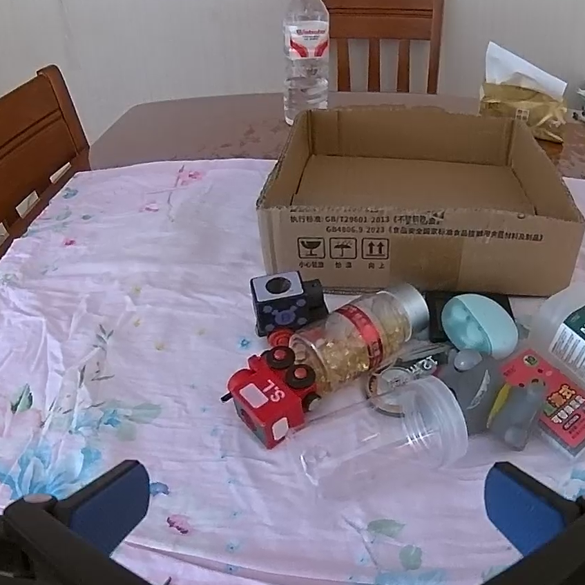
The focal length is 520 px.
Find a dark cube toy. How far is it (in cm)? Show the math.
Pixel: (286, 298)
Endpoints: (253, 308), (323, 294)
Size in the image = sqrt((323 - 253)^2 + (308 - 294)^2) = 71 px
Physical size: about 4.9 cm
Distance from the camera = focal length * physical size / size in the image = 520 * 4.9 / 71 = 35.9 cm
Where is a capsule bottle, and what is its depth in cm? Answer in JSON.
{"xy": [359, 338], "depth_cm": 31.9}
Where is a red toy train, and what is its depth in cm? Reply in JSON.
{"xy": [271, 395], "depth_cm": 30.4}
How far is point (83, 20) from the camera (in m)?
1.21
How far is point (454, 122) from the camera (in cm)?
52.8
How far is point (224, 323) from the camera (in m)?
0.39
